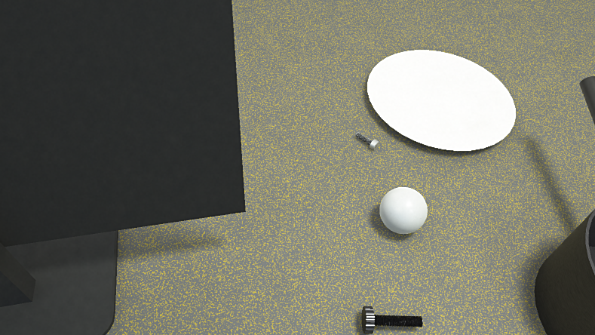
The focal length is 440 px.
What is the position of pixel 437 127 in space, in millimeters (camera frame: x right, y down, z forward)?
(220, -64, 689)

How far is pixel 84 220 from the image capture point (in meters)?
0.430

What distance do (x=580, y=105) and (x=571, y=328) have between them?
45.3cm

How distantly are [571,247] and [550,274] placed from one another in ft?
0.154

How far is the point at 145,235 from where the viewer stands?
0.545 meters

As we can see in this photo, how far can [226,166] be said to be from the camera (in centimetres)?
41.2

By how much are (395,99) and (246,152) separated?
0.266 meters

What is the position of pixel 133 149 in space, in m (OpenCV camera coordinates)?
(-0.137, -0.015, 0.371)

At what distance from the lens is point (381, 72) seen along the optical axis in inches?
29.57

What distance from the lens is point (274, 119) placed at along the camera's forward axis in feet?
2.245

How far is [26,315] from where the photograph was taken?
1.529ft

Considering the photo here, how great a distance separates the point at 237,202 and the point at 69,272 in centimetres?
21.3

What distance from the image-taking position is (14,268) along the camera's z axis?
0.447 metres

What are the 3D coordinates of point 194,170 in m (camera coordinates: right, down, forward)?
(-0.094, 0.002, 0.407)

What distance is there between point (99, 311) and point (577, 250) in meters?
0.505

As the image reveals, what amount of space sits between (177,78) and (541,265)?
0.485 metres

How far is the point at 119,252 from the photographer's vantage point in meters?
0.528

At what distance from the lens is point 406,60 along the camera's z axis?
0.778 metres
